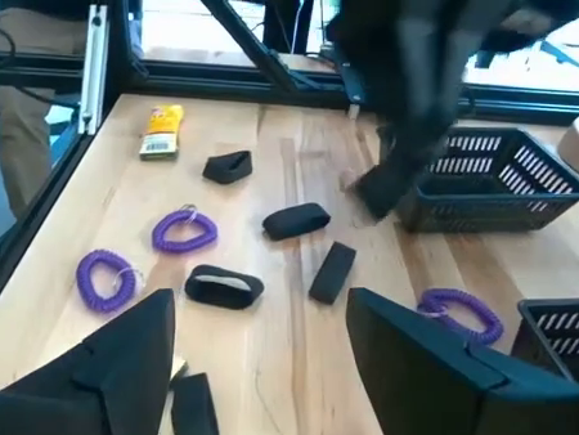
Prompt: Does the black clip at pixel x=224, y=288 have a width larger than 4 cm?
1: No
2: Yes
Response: 1

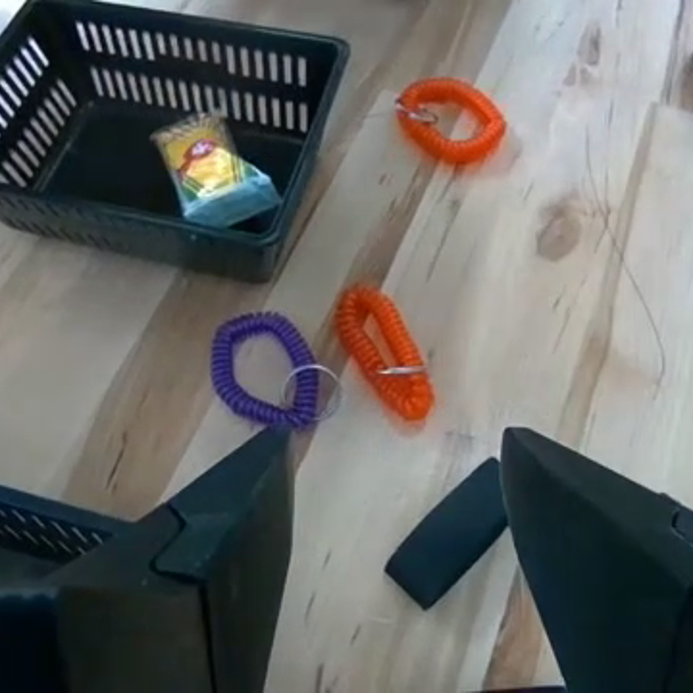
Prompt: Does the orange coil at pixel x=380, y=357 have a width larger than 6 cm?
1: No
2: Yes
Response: 1

